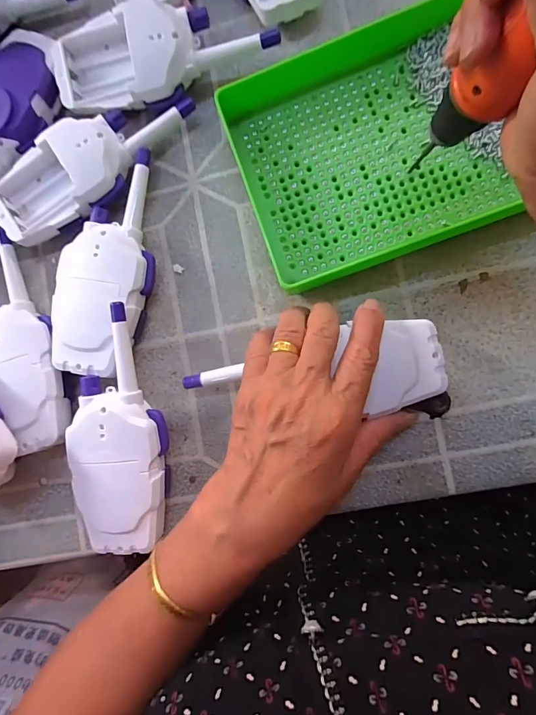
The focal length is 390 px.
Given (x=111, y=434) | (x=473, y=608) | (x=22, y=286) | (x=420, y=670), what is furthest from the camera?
(x=22, y=286)

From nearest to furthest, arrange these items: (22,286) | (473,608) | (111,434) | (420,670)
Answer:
(420,670) → (473,608) → (111,434) → (22,286)

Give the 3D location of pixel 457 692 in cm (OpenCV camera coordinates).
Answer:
(7.9, 13.9, 16.3)

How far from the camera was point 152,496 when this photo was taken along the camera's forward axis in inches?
10.03

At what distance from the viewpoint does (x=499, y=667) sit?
0.170 m

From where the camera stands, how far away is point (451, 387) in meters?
0.264

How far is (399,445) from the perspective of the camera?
26.8 centimetres

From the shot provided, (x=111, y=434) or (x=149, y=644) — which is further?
(x=111, y=434)

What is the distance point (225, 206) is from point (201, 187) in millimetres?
25

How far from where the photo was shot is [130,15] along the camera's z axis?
257 mm

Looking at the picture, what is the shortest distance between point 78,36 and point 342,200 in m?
0.225

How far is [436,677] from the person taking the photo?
16.9 centimetres

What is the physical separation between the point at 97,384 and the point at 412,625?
0.232 m

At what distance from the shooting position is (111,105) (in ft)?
0.906

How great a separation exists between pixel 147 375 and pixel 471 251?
25.1cm

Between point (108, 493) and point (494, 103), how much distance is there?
300 mm

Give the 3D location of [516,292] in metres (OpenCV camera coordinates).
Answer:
(0.169, -0.044, 0.266)

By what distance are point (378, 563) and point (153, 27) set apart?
15.30 inches

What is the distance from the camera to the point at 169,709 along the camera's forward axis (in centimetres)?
19.3

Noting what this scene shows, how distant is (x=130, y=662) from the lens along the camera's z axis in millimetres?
211

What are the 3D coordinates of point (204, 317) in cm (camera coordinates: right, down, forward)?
(-4.8, -3.0, 29.0)

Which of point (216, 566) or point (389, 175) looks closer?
point (216, 566)

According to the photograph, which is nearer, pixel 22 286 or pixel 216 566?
pixel 216 566
